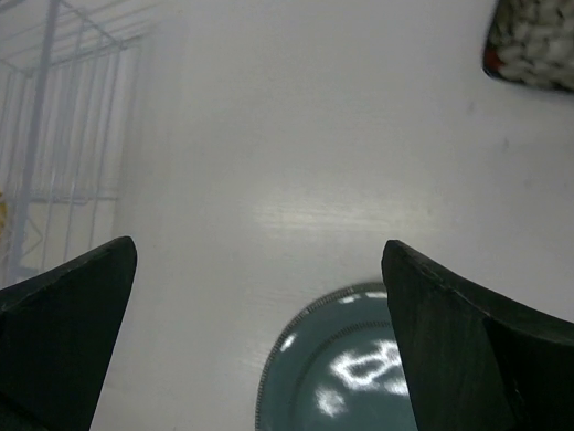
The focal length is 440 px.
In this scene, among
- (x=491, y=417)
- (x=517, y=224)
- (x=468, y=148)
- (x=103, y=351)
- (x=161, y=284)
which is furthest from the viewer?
(x=161, y=284)

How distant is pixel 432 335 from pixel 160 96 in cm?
44.9

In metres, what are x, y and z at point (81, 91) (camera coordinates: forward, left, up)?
(0.570, 0.280, 0.169)

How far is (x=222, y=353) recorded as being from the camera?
398mm

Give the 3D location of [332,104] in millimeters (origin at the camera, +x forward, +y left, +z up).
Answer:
(365, -39, 94)

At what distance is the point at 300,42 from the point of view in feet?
1.277

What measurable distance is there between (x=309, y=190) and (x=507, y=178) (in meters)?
0.149

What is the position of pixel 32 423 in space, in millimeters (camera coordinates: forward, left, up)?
(88, 52, -42)

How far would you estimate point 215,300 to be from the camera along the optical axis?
40.9 centimetres

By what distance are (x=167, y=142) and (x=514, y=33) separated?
1.116 ft

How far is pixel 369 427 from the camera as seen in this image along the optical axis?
317mm

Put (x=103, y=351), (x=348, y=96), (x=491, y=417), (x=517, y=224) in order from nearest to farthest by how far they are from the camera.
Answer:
(x=491, y=417), (x=103, y=351), (x=517, y=224), (x=348, y=96)

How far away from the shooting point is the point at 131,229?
0.483 meters

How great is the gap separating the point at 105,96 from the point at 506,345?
0.565 m

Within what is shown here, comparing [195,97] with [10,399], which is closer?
[10,399]

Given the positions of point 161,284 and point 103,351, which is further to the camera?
point 161,284

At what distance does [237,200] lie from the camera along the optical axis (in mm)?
408

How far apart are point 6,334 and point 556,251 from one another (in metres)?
0.292

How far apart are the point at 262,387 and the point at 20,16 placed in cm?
73.1

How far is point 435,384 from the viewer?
103 millimetres

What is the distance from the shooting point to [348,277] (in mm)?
342

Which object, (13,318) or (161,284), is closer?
(13,318)

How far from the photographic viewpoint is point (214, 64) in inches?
17.46
